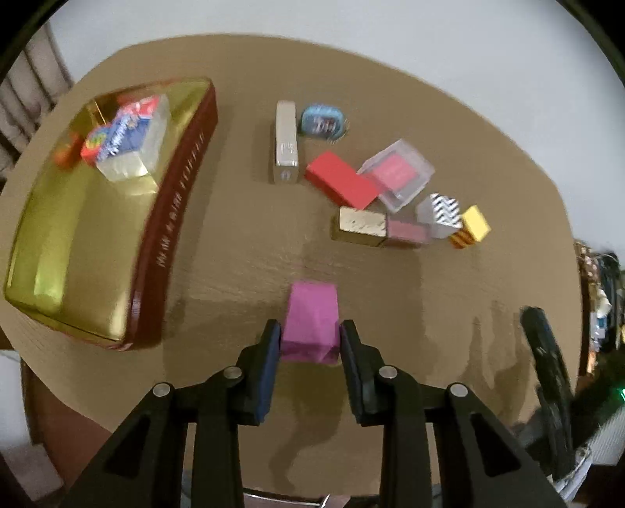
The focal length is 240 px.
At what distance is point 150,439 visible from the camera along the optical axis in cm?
4.0

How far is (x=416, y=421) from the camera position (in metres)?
0.05

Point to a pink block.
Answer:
(313,322)

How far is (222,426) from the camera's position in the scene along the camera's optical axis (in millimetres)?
49

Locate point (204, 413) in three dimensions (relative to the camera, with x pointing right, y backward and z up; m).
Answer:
(-0.029, -0.052, -0.041)

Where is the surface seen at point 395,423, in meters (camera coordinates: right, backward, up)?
(0.022, -0.051, -0.042)

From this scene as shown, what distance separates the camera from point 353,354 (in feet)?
0.29

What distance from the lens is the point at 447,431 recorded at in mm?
51

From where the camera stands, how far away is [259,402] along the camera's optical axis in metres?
0.06

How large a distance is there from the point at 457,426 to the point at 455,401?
0.01 metres

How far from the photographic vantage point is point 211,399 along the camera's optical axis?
58 millimetres

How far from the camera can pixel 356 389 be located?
0.07m

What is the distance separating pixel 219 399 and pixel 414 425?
0.06 meters

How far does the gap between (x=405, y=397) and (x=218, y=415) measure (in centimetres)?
5.4

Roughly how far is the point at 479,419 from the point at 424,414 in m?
0.02
